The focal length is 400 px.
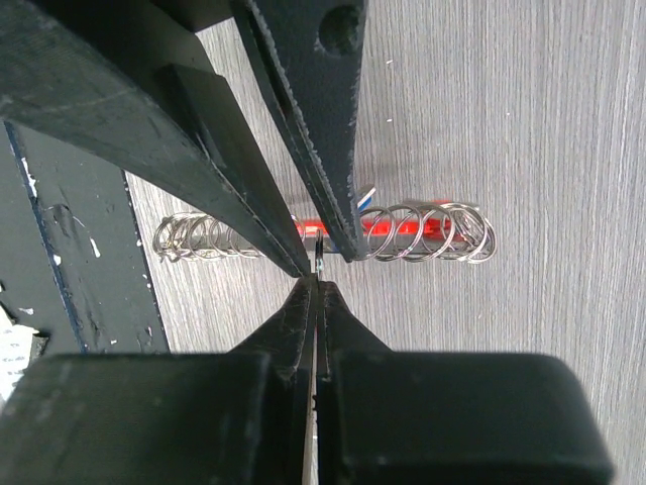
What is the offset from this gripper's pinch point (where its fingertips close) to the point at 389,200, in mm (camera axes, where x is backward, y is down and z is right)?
(-117, -46, 46)

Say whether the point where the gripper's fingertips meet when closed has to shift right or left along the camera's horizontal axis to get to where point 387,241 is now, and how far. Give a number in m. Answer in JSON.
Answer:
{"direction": "right", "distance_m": 0.025}

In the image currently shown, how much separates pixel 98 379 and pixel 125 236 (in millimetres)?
256

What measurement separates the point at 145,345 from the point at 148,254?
0.07 metres

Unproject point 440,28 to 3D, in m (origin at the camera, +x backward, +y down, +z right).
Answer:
(-0.237, -0.129, 0.070)

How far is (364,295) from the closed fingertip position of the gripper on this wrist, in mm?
141

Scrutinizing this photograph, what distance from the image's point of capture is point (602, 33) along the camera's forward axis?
0.24 m

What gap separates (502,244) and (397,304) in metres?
0.09

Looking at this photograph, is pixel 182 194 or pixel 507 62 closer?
pixel 182 194

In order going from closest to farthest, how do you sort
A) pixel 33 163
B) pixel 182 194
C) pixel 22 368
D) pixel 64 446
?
pixel 64 446 < pixel 182 194 < pixel 33 163 < pixel 22 368

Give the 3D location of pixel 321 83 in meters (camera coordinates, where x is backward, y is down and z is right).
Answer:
(-0.069, -0.028, -0.001)

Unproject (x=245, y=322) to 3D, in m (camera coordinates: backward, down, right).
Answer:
(-0.286, 0.058, -0.057)

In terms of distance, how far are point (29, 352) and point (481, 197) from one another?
1.096ft

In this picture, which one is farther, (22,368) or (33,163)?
(22,368)

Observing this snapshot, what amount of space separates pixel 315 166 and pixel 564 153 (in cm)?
24.6

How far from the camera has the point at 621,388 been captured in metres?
0.33

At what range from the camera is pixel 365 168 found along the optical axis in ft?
0.85

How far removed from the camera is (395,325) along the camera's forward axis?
0.964 feet

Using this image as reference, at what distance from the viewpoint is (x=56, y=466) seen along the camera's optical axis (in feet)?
0.10

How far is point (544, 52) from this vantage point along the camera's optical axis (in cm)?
24.5

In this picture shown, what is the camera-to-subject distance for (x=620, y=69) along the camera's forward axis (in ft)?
0.82

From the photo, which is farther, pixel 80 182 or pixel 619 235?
pixel 619 235

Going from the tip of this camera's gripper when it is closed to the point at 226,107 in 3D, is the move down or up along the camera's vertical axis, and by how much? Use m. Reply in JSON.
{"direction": "up", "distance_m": 0.052}

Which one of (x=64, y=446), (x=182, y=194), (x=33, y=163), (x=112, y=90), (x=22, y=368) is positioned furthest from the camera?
(x=22, y=368)

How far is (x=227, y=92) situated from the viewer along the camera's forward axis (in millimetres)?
108

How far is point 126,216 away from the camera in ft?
0.85

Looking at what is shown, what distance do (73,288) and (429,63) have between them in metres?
0.28
